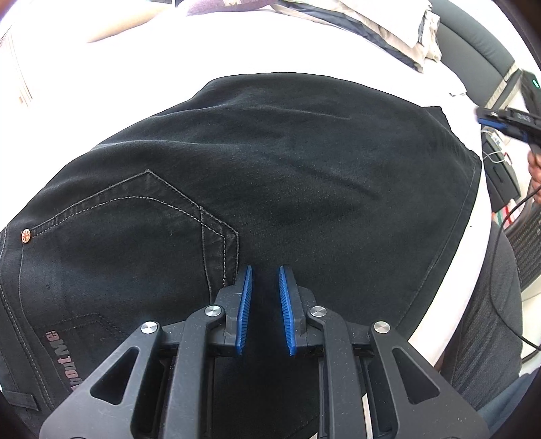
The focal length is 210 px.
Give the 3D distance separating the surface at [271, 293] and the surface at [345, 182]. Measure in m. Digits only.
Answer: 0.095
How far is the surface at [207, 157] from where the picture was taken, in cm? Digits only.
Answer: 13.5
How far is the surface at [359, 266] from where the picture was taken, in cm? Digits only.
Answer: 14.2
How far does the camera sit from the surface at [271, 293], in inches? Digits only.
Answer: 5.0
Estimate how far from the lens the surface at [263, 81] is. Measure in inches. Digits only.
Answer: 6.8
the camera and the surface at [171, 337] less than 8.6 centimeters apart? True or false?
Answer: True
